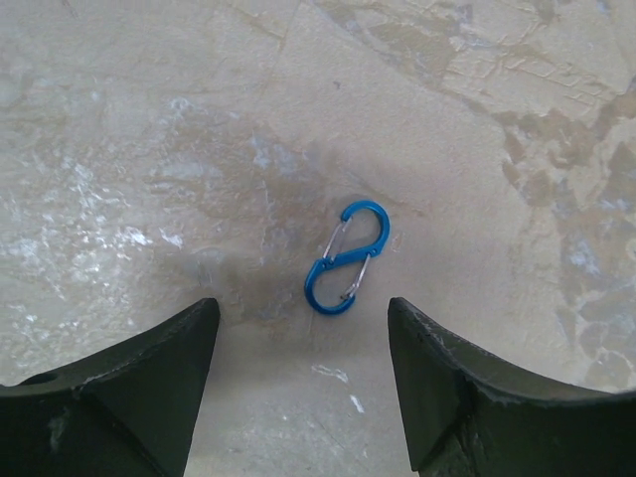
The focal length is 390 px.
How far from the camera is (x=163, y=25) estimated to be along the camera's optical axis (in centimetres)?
14.7

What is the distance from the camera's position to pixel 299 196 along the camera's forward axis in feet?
0.529

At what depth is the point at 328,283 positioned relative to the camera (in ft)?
0.540

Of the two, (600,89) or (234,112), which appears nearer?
(234,112)

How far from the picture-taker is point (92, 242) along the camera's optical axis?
142 mm

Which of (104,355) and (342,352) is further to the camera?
(342,352)

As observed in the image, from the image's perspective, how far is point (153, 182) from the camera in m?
0.147

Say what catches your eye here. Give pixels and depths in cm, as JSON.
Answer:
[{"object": "blue clip", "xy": [347, 257], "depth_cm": 16.5}]

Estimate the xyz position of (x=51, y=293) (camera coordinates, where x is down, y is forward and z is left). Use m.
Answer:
(0.019, 0.138, 0.098)

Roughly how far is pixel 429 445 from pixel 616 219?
0.600ft

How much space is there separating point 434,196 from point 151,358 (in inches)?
5.32

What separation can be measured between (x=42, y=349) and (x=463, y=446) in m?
0.144

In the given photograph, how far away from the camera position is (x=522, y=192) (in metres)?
0.189

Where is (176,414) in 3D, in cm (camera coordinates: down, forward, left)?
(4.7, 10.5, 4.0)

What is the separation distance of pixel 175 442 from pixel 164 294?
0.195 ft

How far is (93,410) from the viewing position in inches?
2.62

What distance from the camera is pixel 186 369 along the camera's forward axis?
112mm

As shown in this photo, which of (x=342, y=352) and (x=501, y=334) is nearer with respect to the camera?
(x=342, y=352)
